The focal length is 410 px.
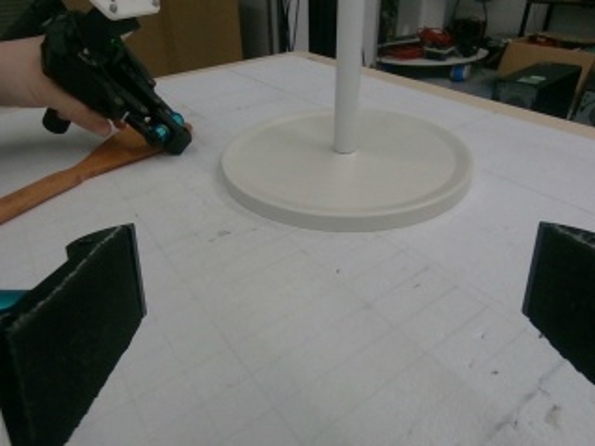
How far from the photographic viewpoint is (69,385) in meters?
0.06

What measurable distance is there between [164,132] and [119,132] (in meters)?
0.08

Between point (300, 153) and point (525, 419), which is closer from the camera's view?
point (525, 419)

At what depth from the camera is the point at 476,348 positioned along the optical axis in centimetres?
18.7

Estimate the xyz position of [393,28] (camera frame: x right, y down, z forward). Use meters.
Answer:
(0.713, -1.448, 3.012)

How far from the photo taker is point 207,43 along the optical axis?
180.3 cm

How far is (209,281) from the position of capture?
232 mm

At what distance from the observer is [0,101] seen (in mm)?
340

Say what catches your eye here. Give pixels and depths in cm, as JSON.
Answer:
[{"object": "spatula", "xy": [54, 186], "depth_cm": 32.1}]

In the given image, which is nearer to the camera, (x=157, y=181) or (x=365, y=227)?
(x=365, y=227)

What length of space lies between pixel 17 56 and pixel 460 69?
2.92 m

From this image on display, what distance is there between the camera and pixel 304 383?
0.17 m

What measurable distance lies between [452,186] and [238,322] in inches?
7.13

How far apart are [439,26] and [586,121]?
1875 millimetres

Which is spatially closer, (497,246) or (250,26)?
(497,246)

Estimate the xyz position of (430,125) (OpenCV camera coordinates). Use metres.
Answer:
(0.126, -0.093, 0.386)

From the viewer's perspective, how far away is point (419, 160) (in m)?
0.33

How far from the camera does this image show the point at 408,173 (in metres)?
0.31
